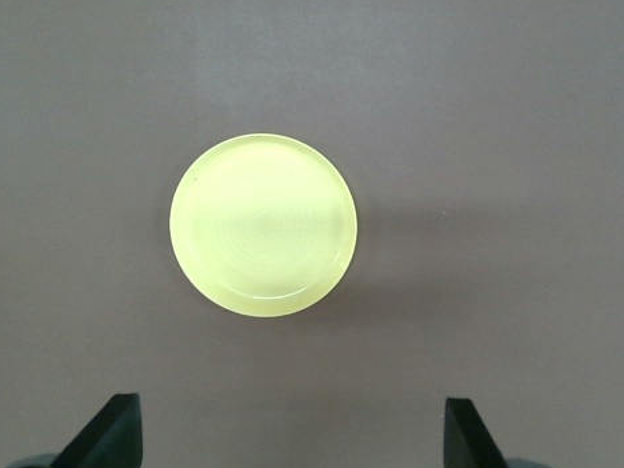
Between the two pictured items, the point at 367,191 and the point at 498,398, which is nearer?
the point at 367,191

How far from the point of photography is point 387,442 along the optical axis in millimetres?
577

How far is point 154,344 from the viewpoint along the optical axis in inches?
22.10

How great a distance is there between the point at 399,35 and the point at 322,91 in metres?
0.09

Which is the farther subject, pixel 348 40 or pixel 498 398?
pixel 498 398

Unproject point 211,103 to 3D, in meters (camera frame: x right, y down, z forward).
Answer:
(-0.098, -0.128, 0.507)

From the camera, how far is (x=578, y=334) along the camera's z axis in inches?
21.43

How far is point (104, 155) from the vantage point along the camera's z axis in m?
0.52

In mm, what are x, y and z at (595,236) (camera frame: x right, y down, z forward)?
(294, 3, 522)

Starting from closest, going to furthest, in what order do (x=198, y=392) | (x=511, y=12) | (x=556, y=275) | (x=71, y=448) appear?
(x=71, y=448) < (x=511, y=12) < (x=556, y=275) < (x=198, y=392)

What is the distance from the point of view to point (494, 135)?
504 mm

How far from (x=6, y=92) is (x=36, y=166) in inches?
2.97

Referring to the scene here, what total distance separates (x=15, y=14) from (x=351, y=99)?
331mm

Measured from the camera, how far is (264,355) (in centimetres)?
56.1

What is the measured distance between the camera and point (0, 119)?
20.28 inches

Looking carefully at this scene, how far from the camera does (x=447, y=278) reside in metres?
0.54

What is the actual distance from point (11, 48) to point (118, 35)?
0.344 ft

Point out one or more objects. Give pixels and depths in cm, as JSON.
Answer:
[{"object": "yellow plate", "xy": [263, 226], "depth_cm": 52.8}]
